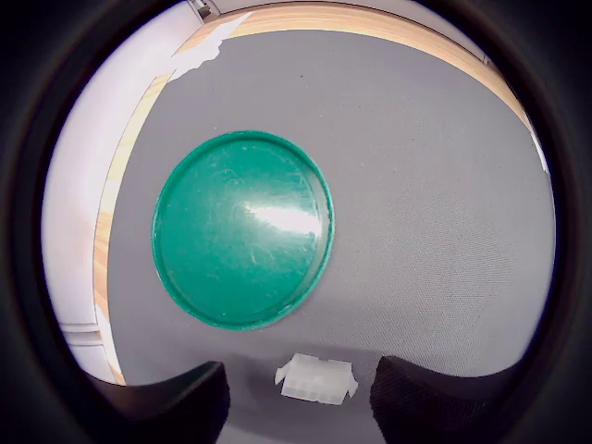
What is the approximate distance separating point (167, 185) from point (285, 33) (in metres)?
0.133

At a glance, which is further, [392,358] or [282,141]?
[282,141]

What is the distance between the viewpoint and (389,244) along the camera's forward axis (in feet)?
0.320

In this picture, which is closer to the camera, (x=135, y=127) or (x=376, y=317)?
(x=376, y=317)

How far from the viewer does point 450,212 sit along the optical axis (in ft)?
0.309

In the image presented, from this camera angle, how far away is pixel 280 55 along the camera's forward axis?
0.123 meters

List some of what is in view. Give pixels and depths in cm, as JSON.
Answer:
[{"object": "white terminal", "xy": [317, 379], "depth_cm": 7.5}, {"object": "green lid", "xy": [242, 240], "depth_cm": 10.4}]

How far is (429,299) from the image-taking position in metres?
0.091

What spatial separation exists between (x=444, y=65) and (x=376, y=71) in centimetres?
6.9

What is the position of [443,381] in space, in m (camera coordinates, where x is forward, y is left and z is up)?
(0.044, -0.040, -0.042)

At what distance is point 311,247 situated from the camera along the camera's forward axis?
10.0 centimetres

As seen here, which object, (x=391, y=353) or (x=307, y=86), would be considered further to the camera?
(x=307, y=86)

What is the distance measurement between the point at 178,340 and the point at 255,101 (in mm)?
130

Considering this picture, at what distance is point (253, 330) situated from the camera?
10.1 cm

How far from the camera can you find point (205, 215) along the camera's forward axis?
109 millimetres

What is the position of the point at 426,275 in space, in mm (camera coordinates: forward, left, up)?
(93, -52, -19)

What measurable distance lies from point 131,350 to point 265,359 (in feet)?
0.341

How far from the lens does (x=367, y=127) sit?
106 mm
